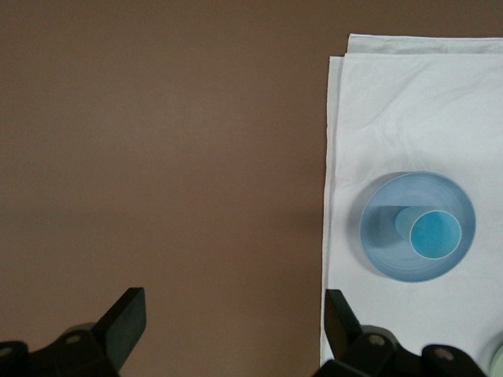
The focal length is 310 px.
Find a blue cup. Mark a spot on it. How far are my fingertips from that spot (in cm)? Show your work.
Where the fingertips would meet: pixel (234, 306), depth ~ 16.4 cm
Blue cup: pixel (430, 229), depth ~ 49.2 cm
Forward = object depth - fingertip depth = 49.2 - 16.4 = 32.8 cm
Right of the fingertips ~ 29.7 cm
Down from the fingertips ~ -0.1 cm
Distance = sqrt(forward**2 + right**2 + down**2) = sqrt(32.8**2 + 29.7**2 + (-0.1)**2) = 44.2 cm
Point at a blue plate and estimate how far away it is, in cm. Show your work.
Location: (390, 253)
Edge pixels: (359, 226), (475, 226)
Span in pixels = 475 - 359 = 116 px
Physical span ~ 19.5 cm
Distance from the camera = focal length * physical span / span in pixels = 310 * 19.5 / 116 = 52.1 cm
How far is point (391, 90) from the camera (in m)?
0.506
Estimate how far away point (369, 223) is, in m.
0.537
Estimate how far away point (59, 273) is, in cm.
58.7
